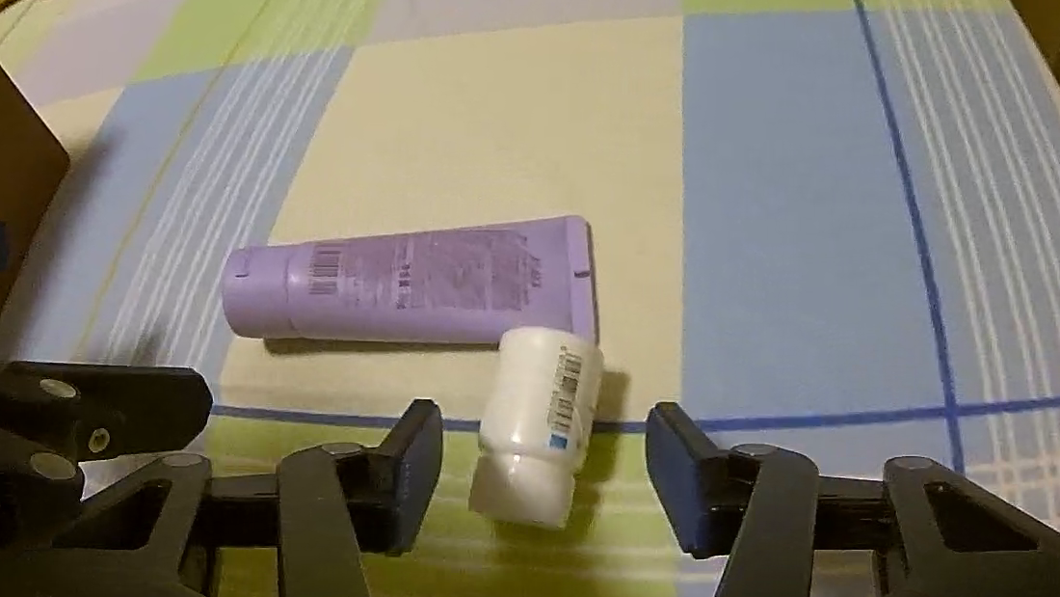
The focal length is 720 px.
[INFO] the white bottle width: 3 centimetres
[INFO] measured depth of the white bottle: 17 centimetres
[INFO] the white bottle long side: 5 centimetres
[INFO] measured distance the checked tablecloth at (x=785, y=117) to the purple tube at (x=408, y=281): 14 centimetres
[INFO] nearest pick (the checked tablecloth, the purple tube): the purple tube
